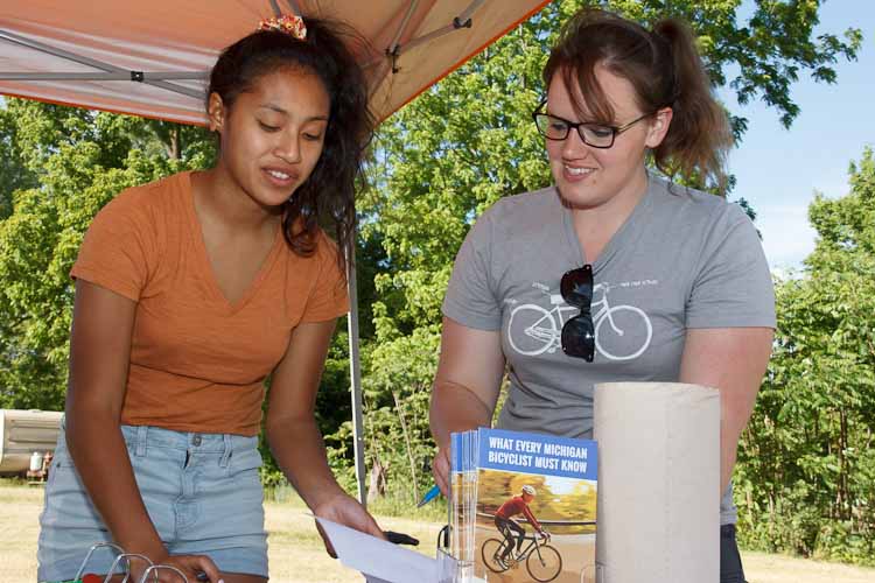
- Teleop here, how wide is the tent pole at (356, 373) so I can set the jaws?
- 0.1 feet.
- What's your best estimate of how long the black eyeglasses at (582, 128) is?
[A] 0.2 feet
[B] 1.9 feet
[C] 0.5 feet
[D] 1.0 feet
- [C] 0.5 feet
- Give an estimate of the distance between the dark sunglasses at (583, 320) and the gray t-shirt at (628, 296).
- 0.2 feet.
- How far are the black eyeglasses at (582, 128) and the tent pole at (356, 373) from each other?
[A] 8.5 feet
[B] 5.5 feet
- [A] 8.5 feet
- If I'm looking through this camera, how far away is the rust orange short-sleeve top?
[A] 3.9 feet
[B] 7.2 feet
- [B] 7.2 feet
- which is deeper the black eyeglasses at (582, 128) or the tent pole at (356, 373)
[A] the tent pole
[B] the black eyeglasses
- [A] the tent pole
